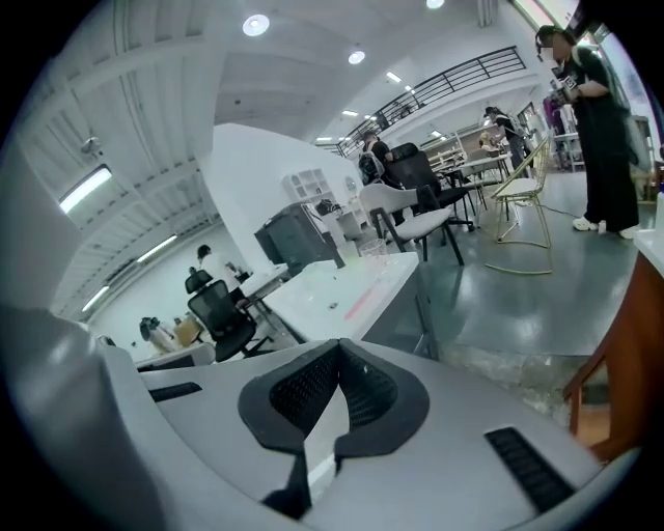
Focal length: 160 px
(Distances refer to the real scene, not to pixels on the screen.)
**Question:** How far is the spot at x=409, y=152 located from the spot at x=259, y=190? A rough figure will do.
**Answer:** 2.5m

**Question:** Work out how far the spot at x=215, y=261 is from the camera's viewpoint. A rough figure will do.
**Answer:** 1.9m

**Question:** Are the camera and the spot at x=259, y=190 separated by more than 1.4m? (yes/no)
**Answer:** yes

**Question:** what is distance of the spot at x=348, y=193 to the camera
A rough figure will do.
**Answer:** 4.0m

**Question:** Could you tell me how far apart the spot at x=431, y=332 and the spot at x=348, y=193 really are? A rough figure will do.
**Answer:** 4.1m

